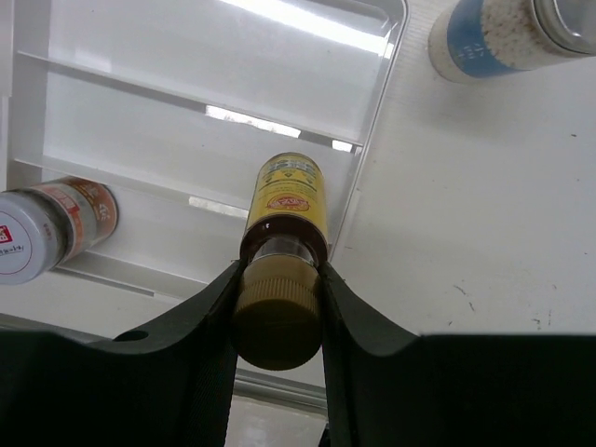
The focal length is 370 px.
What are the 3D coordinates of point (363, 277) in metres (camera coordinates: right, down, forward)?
(0.061, 0.045, 0.342)

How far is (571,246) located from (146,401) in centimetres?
38.4

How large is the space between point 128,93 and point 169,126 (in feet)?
0.13

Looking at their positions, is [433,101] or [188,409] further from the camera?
[433,101]

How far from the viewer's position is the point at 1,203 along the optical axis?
0.743ft

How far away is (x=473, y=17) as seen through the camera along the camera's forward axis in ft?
0.68

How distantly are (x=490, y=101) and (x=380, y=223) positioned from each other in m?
0.13

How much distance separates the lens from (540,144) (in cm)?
30.2

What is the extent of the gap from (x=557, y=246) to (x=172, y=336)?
36.4 centimetres

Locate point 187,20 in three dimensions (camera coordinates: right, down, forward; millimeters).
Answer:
(-85, -161, 278)

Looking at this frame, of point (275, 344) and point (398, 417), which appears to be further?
point (275, 344)

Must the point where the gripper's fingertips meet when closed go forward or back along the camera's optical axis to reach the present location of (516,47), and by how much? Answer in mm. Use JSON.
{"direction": "forward", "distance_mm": 34}

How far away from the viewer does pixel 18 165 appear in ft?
0.95

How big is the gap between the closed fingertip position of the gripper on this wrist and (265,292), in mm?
46

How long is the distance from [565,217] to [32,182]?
0.47 metres

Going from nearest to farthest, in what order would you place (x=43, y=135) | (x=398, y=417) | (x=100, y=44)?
(x=398, y=417) → (x=100, y=44) → (x=43, y=135)

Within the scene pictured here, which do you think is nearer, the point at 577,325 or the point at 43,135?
the point at 43,135

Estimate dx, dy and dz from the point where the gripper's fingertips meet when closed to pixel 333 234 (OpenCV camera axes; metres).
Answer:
(0.038, -0.012, 0.175)

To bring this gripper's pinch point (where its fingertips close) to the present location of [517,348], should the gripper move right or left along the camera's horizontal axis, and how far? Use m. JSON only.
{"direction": "right", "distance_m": 0.026}

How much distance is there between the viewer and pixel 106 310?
14.19 inches

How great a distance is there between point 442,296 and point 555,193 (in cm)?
13.3

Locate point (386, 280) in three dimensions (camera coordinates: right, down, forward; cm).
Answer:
(8.3, 4.9, 34.3)

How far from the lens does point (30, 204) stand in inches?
9.26

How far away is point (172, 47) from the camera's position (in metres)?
0.28

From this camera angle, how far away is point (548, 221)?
0.32 metres

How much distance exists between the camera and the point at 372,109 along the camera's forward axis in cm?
29.3

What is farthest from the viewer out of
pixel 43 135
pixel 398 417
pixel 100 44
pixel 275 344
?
pixel 43 135
